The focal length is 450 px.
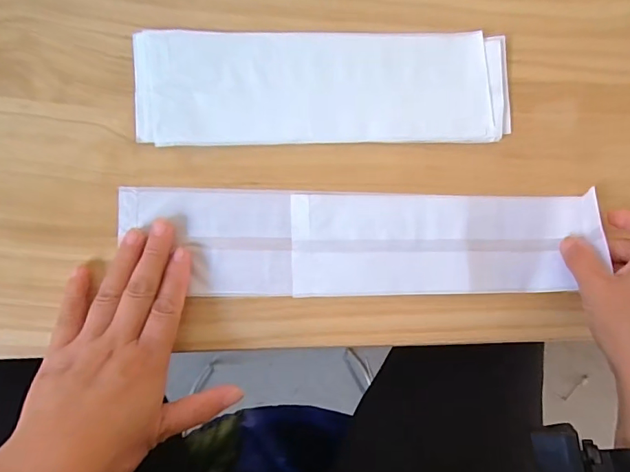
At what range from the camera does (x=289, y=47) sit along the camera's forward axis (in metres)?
0.338

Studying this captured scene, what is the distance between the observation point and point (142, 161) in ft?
1.069

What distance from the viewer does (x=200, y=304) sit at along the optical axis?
0.316 metres

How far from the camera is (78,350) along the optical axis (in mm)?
283

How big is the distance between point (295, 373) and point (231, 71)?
621 mm

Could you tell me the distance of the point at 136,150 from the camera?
326 millimetres

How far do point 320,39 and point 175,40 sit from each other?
10.5 cm

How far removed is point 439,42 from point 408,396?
11.46 inches

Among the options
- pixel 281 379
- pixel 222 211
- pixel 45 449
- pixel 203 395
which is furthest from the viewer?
pixel 281 379

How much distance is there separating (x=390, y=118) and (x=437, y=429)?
253 mm

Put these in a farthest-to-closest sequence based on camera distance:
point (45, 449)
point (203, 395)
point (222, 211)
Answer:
point (222, 211), point (203, 395), point (45, 449)

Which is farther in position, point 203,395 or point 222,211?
point 222,211

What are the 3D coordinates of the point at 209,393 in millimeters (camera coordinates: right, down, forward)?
(-66, 100, 290)

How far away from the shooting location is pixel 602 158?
1.151 feet

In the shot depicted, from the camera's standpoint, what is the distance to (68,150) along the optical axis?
1.045ft

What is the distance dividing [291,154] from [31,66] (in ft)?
0.607

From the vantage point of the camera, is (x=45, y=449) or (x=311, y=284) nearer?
(x=45, y=449)

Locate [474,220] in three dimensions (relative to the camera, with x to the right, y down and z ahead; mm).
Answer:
(124, -12, 338)

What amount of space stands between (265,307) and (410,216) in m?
0.127

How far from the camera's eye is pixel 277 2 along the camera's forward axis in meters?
0.345

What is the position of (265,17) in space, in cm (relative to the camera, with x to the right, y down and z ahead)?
(-3.6, -16.6, 34.4)

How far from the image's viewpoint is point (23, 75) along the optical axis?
1.068ft

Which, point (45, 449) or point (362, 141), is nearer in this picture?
point (45, 449)
